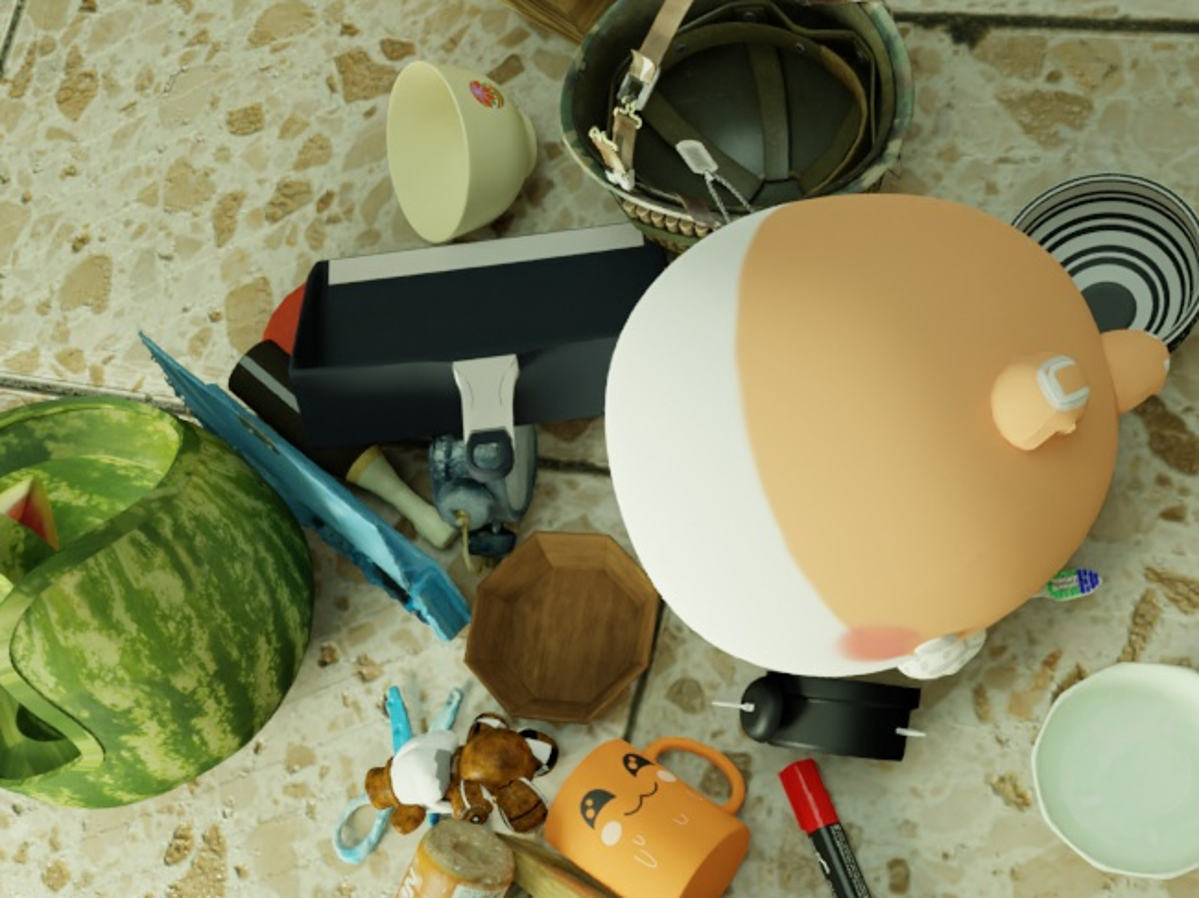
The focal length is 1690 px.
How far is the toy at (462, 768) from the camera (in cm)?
105.3
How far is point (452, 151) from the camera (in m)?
1.117
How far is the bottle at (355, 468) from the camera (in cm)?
113.6
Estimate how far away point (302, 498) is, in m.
1.067
